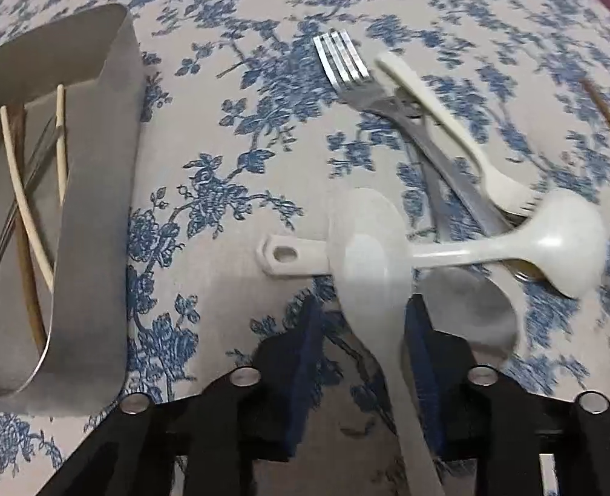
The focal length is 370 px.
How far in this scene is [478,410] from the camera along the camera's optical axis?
0.06m

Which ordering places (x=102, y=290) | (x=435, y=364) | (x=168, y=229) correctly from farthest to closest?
1. (x=168, y=229)
2. (x=102, y=290)
3. (x=435, y=364)

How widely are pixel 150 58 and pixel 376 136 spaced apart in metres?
0.17

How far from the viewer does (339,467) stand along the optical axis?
11.8 cm

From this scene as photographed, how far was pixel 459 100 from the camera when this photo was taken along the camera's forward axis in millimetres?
199

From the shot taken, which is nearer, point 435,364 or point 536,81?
point 435,364

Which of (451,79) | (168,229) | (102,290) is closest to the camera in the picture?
(102,290)

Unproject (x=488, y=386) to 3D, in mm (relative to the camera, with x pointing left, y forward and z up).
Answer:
(-35, 64, -29)

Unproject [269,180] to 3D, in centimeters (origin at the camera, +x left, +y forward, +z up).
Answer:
(1.7, 17.2, 3.1)

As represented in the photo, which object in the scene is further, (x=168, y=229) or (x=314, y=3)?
(x=314, y=3)

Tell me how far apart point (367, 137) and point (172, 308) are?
0.12 metres

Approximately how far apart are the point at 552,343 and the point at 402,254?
0.269 ft

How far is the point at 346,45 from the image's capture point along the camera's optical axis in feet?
0.72

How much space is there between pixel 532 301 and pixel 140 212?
18.6cm

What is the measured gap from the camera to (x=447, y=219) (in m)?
0.16

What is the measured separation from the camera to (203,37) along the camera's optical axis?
0.744 ft

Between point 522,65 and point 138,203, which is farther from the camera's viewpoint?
point 522,65

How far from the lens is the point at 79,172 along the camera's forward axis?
114 mm

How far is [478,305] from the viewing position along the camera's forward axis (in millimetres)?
137

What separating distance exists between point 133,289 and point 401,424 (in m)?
0.12

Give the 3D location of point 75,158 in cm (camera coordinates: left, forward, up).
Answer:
(8.3, 11.1, 2.9)

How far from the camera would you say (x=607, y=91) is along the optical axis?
21.8cm

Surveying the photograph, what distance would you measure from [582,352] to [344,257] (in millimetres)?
119
